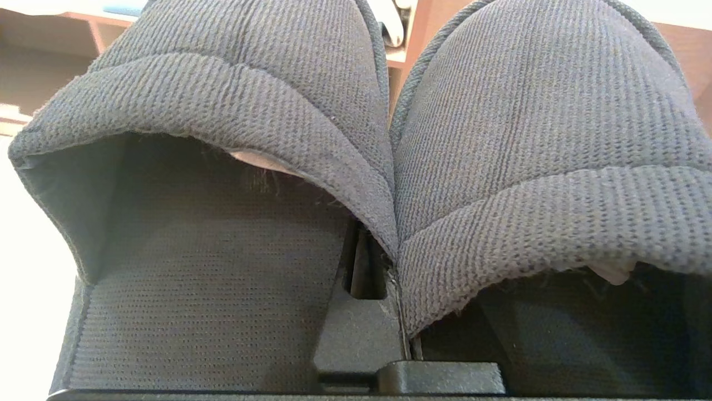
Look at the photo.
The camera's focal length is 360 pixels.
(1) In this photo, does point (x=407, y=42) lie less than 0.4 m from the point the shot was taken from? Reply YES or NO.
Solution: NO
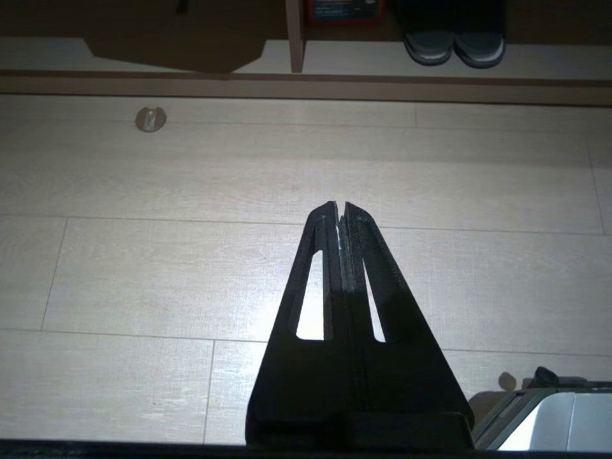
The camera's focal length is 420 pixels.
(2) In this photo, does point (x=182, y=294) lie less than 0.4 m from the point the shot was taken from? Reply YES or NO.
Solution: NO
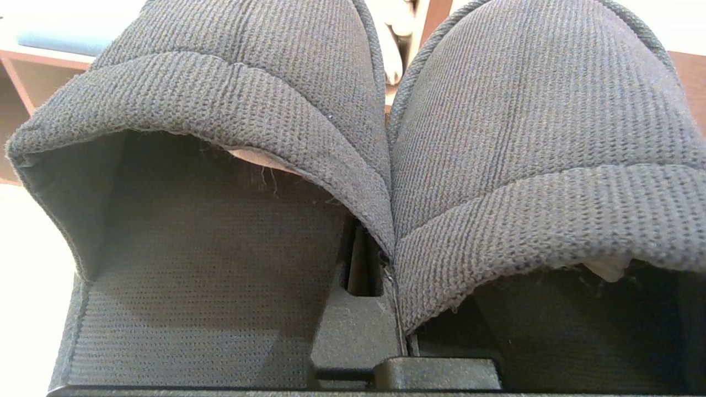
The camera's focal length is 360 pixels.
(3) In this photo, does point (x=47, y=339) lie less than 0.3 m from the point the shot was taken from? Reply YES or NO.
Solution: NO
